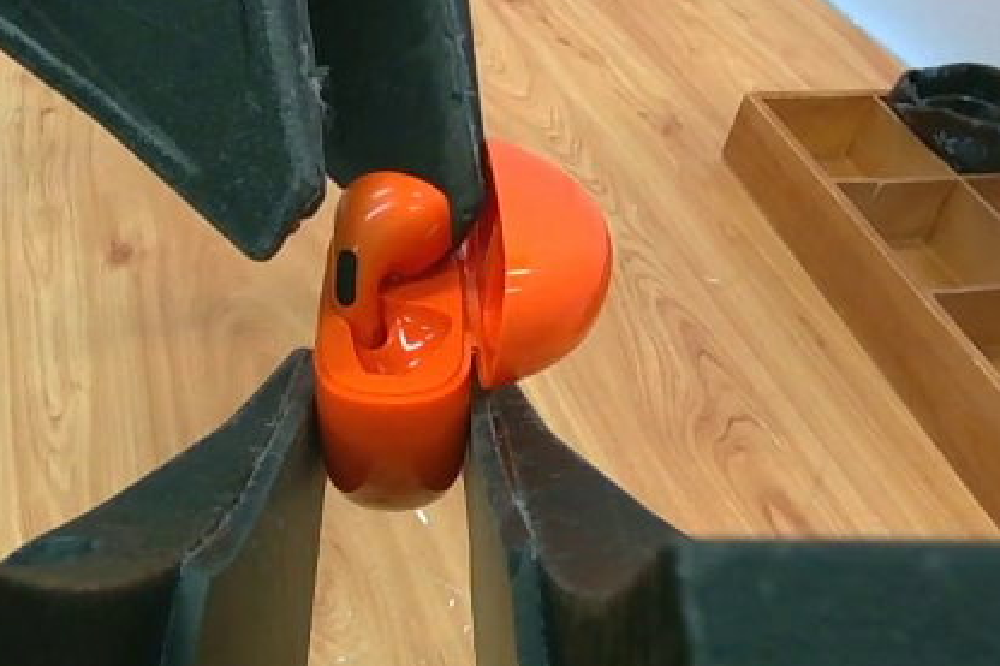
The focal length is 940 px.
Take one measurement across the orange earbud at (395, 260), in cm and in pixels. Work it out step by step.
Actual size: about 1.5 cm
Edges: (332, 260), (438, 260)
Apparent size = 438 - 332 = 106 px
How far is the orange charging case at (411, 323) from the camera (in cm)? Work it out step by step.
Actual size: about 4.7 cm
Edges: (321, 423), (553, 166)
Apparent size = sqrt((553 - 321)^2 + (423 - 166)^2) = 346 px
Distance = focal length * actual size / apparent size = 940 * 4.7 / 346 = 12.8 cm
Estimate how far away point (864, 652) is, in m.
0.032
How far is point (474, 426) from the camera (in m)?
0.112
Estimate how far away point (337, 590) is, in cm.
34.0
